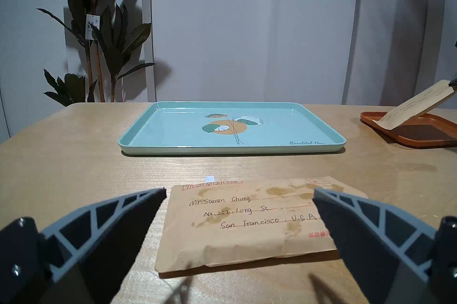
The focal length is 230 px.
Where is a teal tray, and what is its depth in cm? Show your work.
Position in the image: (173, 127)
Edge pixels: (128, 128), (332, 128)
Apparent size = 332 - 128 = 204 px
True size ≈ 34.5 cm
Distance from the camera = focal length * true size / apparent size = 230 * 34.5 / 204 = 38.9 cm
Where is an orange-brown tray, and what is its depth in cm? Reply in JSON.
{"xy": [426, 131], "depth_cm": 44.2}
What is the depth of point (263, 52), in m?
1.577
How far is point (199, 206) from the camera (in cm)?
19.1
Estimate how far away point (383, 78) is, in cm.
175.9
